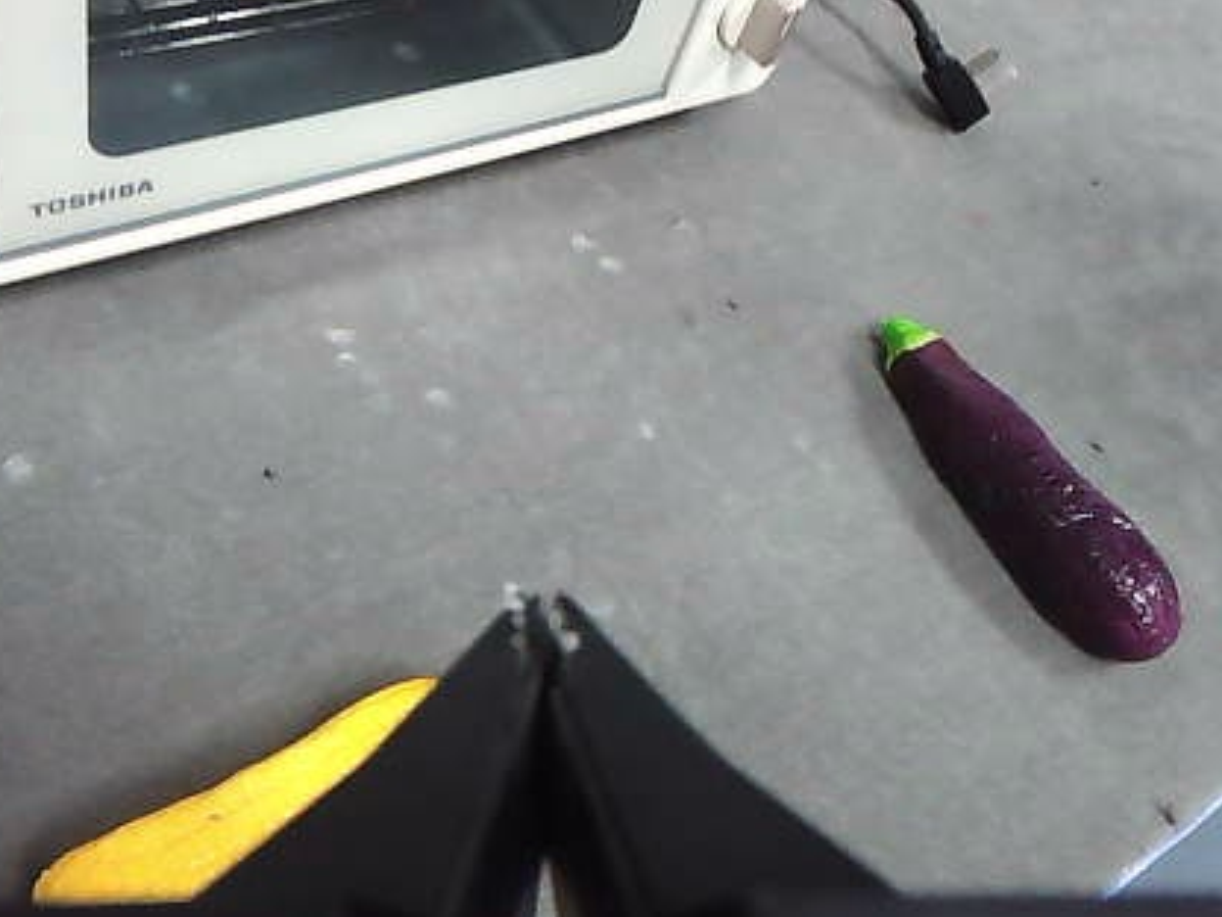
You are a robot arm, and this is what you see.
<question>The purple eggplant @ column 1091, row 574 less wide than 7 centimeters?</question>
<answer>Yes</answer>
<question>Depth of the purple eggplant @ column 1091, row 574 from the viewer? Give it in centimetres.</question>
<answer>48.2 centimeters</answer>
